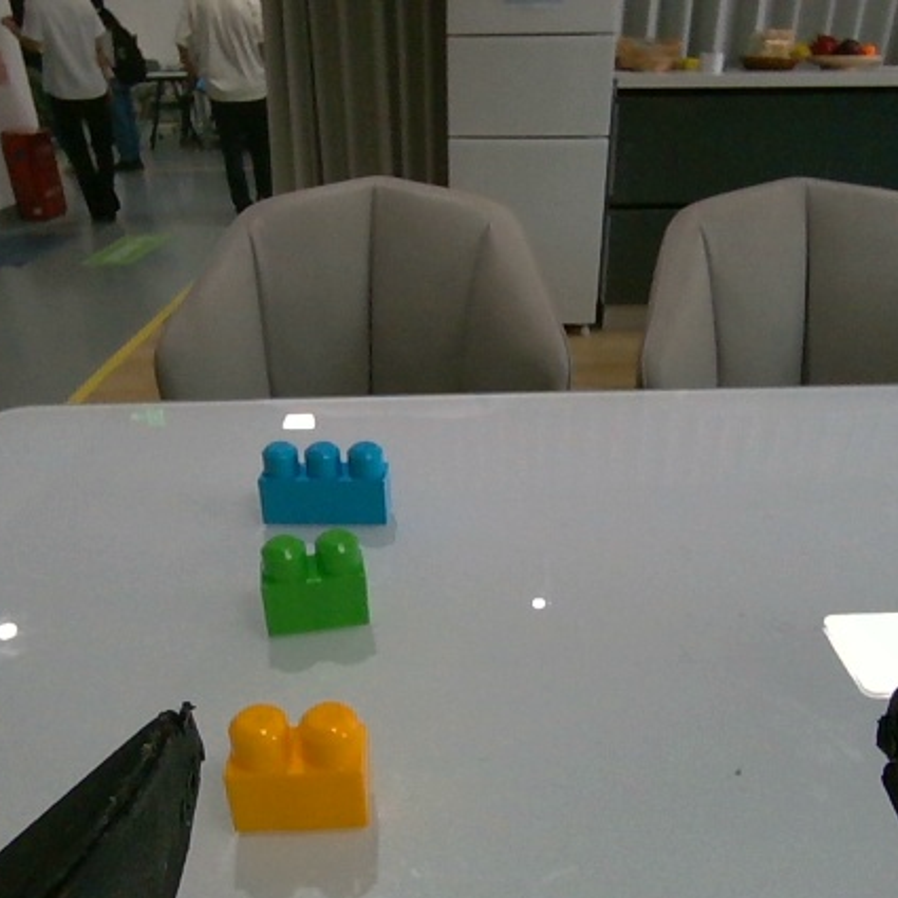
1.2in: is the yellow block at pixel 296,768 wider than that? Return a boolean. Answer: true
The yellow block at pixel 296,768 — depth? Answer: It's roughly 37.7cm from the lens.
